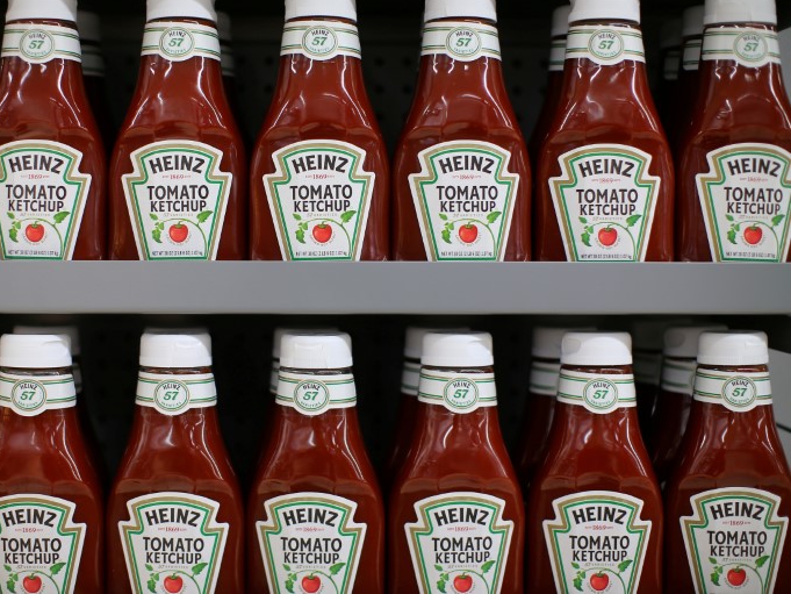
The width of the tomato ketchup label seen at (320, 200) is 0.084 m.
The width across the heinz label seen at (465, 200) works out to 0.085 m.
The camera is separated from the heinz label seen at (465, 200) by 1.071 m.
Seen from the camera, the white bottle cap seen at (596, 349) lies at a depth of 1.065 m.
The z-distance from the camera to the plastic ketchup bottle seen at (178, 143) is 1.074 m.
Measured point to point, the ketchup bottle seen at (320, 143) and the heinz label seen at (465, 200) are 0.129 m apart.
